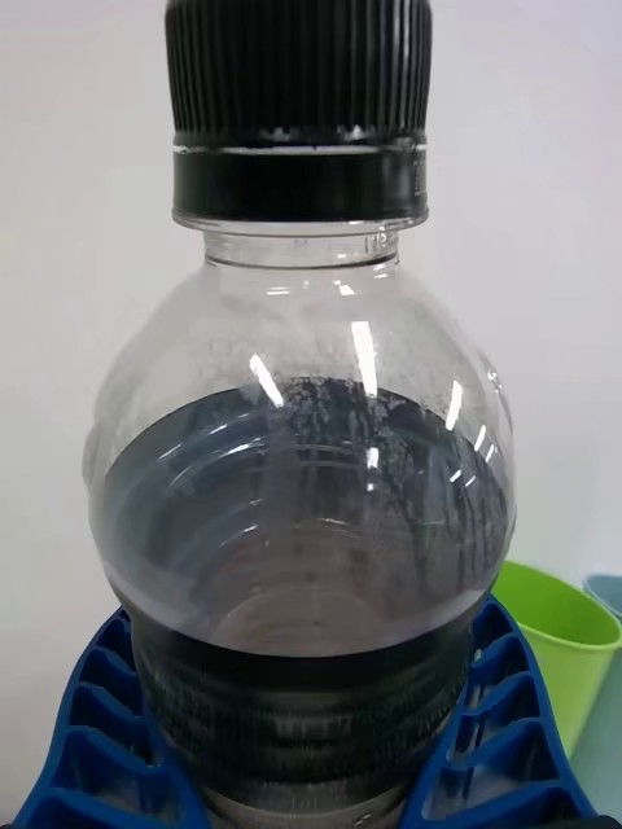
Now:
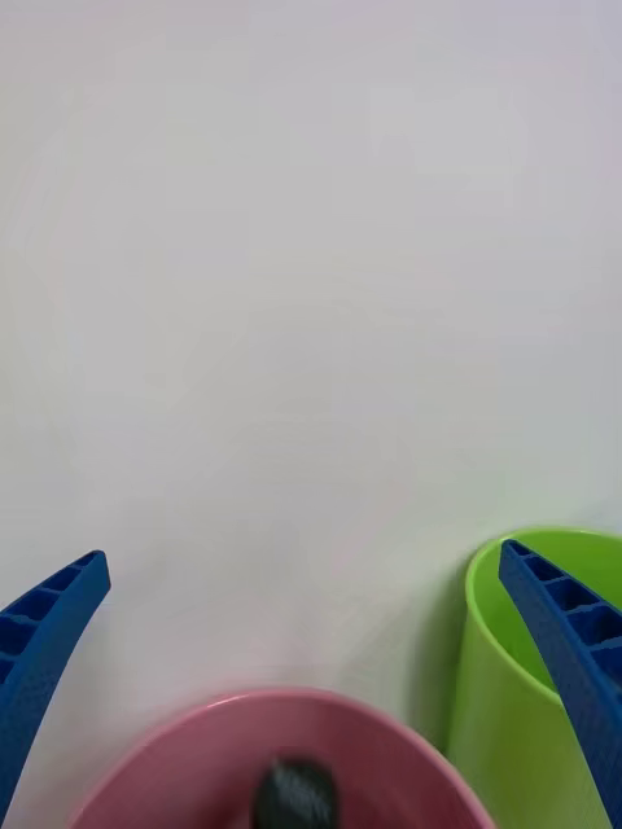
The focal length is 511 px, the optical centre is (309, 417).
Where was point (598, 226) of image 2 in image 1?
[553, 390]
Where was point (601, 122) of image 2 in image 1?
[559, 342]
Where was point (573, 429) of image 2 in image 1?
[528, 500]
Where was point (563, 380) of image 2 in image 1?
[525, 467]
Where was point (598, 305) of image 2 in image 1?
[549, 431]
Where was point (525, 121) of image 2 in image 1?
[521, 334]
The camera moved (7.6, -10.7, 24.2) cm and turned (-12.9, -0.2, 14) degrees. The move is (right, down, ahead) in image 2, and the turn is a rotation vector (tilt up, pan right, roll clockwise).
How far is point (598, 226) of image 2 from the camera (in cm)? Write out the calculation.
Match in image 1: (553, 390)
Lens distortion: small
Without the rotation = (553, 390) rotated by (12.9, 0.2, -14) degrees = (539, 209)
Disparity in x = 539 - 598 = -59 px
Pixels from centre = 539 - 309 = 230 px
Depth = (focal length · move right - pixels from centre · move ahead) / disparity = (511 · 7.6 - 230 · 24.2) / (-59) = (3883.6 - 5566) / (-59) = -1682.4 / (-59) = 28.5 cm
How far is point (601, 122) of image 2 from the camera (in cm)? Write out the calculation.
Match in image 1: (559, 342)
Lens distortion: small
Without the rotation = (559, 342) rotated by (12.9, 0.2, -14) degrees = (538, 154)
Disparity in x = 538 - 601 = -63 px
Pixels from centre = 538 - 309 = 229 px
Depth = (focal length · move right - pixels from centre · move ahead) / disparity = (511 · 7.6 - 229 · 24.2) / (-63) = (3883.6 - 5541.8) / (-63) = -1658.2 / (-63) = 26.3 cm
